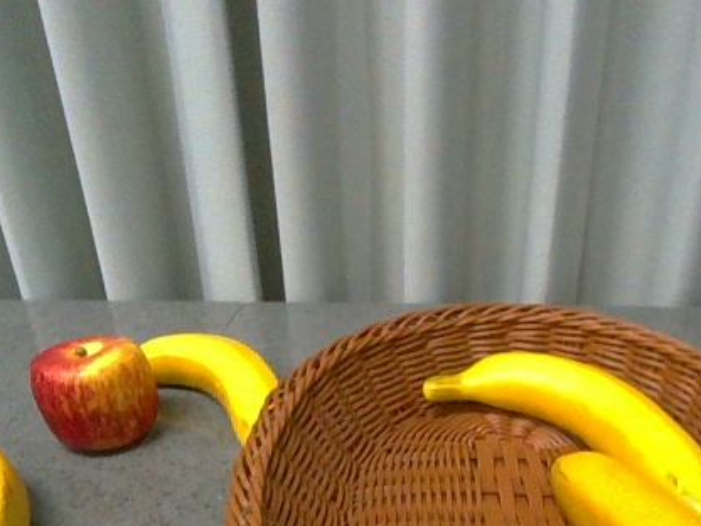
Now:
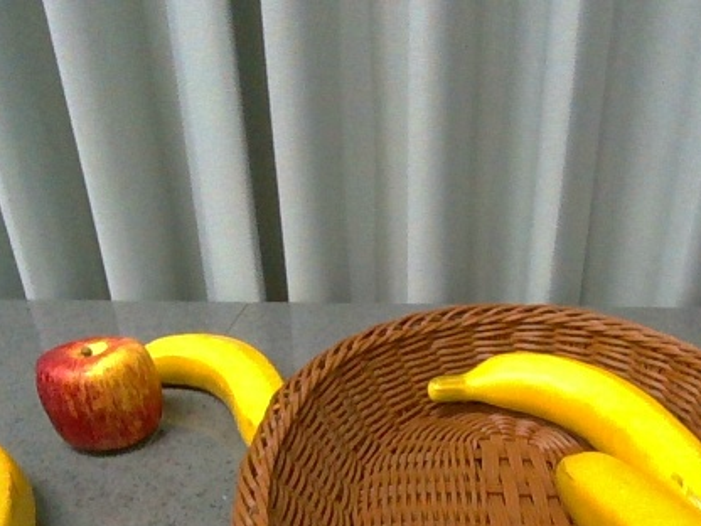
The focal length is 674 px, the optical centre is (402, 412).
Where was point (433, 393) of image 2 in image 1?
[429, 393]
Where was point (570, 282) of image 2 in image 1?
[567, 281]
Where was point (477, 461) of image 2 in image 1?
[472, 460]
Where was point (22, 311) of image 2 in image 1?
[18, 311]
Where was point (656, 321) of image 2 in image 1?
[652, 320]
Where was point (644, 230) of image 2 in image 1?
[641, 229]
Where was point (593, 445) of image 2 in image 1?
[589, 445]
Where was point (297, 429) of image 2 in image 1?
[292, 429]
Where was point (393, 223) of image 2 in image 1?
[389, 222]
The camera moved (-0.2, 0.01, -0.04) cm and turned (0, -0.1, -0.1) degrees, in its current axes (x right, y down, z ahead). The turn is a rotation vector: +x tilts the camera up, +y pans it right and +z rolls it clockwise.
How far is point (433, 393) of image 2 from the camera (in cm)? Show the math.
Match in image 1: (429, 393)
Lens distortion: small
With the camera's turn undone = (429, 393) rotated by (0, 0.1, 0.1) degrees = (430, 393)
Disparity in x = 430 - 433 = -3 px, too small to triangulate
Depth by eye ≈ 40.7 cm
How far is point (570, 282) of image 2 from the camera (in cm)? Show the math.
Match in image 1: (567, 281)
Lens distortion: small
With the camera's turn undone = (567, 281) rotated by (0, 0.1, 0.1) degrees = (568, 281)
Disparity in x = 568 - 570 = -2 px, too small to triangulate
Depth by eye ≈ 65.6 cm
